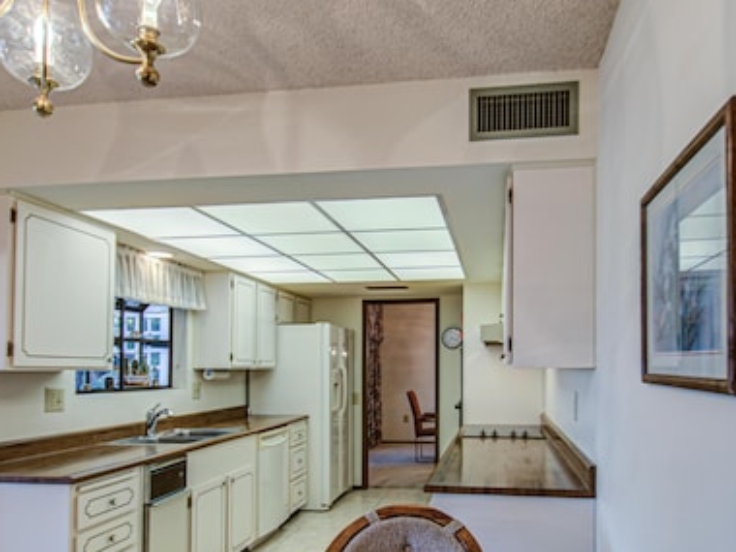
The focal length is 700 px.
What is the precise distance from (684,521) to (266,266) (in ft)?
13.3

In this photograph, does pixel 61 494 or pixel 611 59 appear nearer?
pixel 611 59

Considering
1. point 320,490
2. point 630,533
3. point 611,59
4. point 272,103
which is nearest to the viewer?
point 630,533

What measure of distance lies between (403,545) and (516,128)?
4.89 feet

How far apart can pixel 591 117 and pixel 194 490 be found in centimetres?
286

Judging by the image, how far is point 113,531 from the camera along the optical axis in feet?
10.1

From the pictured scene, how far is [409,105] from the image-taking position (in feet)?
8.58

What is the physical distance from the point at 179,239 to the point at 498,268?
2375 millimetres

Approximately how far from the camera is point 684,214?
1.30 m

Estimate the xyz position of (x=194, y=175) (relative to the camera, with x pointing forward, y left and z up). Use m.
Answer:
(2.73, 0.68, 0.39)

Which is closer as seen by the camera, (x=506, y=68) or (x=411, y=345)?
(x=506, y=68)

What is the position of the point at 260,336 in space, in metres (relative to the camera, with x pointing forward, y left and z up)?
(5.92, 0.93, -0.52)

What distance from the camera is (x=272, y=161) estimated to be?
2.68 meters

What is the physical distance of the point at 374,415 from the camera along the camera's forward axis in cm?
1144

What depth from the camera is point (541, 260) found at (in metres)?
2.62

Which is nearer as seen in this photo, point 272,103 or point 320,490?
point 272,103

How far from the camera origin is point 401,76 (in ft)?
8.42

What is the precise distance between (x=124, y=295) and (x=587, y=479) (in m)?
2.94

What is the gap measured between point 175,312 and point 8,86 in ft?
9.29

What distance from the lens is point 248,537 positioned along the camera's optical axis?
472 centimetres

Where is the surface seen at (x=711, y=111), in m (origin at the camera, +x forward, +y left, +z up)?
(1.19, -0.56, 0.27)

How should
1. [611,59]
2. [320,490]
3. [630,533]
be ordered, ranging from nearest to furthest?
[630,533] < [611,59] < [320,490]

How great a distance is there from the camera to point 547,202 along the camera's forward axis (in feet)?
8.56
